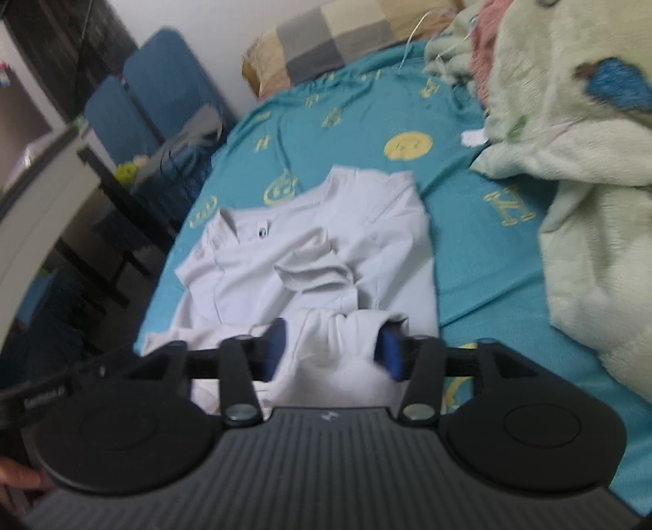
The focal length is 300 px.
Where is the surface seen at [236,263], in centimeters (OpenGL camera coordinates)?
(-9.8, -0.9, -30.4)

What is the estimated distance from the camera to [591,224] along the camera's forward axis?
0.538 feet

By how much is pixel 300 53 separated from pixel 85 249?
1.63m

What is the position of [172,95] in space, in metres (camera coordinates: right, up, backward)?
(-0.729, 0.728, -1.113)

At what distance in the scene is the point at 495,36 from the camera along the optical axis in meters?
0.32

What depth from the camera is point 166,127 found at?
1212mm

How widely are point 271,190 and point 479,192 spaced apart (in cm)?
31.0

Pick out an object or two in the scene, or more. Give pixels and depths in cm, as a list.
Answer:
- green blanket [579,171]: 14.7 cm

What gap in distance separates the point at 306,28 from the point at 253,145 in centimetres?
49.2

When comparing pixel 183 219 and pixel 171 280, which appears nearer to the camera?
pixel 171 280

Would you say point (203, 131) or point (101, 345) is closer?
point (203, 131)

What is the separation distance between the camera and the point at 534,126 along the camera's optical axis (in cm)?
21.2

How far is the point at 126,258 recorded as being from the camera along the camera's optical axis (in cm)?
132.8

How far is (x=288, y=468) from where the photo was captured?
39mm

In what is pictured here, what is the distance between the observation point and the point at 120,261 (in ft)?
5.55

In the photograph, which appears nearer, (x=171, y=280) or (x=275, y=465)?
(x=275, y=465)

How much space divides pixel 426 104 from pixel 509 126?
231 mm

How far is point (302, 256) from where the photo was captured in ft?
0.88
